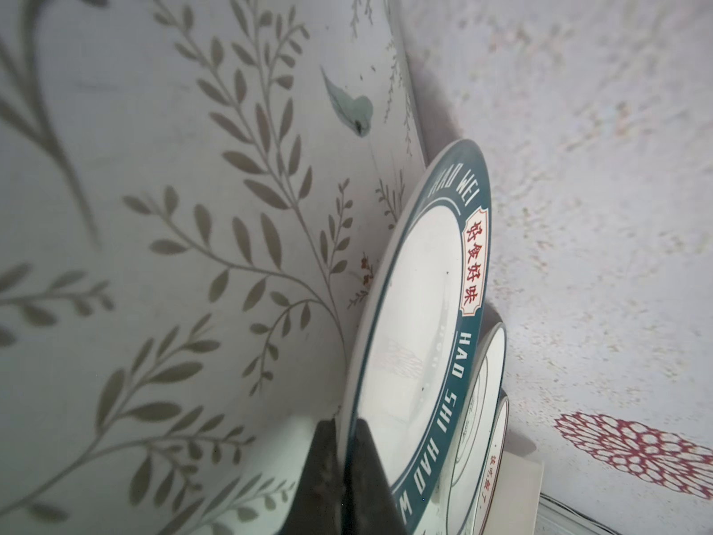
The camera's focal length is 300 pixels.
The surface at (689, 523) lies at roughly 444 mm from the camera.
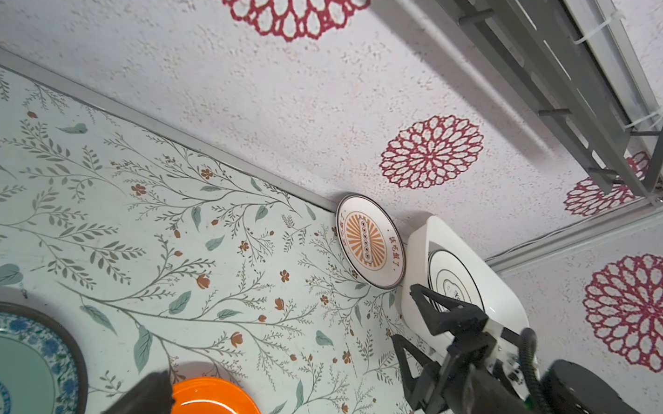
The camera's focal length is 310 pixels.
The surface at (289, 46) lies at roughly 382 mm from the camera.
